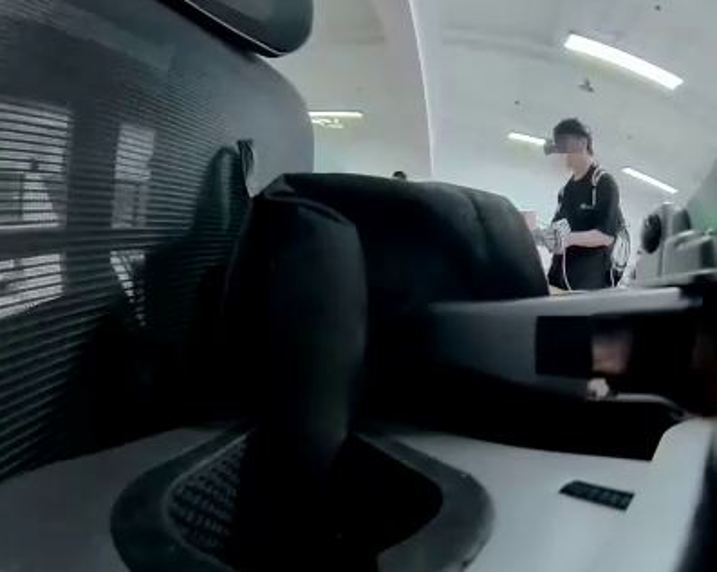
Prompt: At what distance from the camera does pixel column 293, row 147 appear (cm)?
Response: Its depth is about 30.6 cm.

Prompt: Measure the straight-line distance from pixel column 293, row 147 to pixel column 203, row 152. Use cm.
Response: Somewhere around 15.1 cm.

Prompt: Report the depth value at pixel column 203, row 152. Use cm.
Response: It's about 17.7 cm away.

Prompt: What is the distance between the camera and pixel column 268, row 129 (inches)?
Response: Approximately 10.2 in.

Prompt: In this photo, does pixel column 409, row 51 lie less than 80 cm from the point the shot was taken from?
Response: No

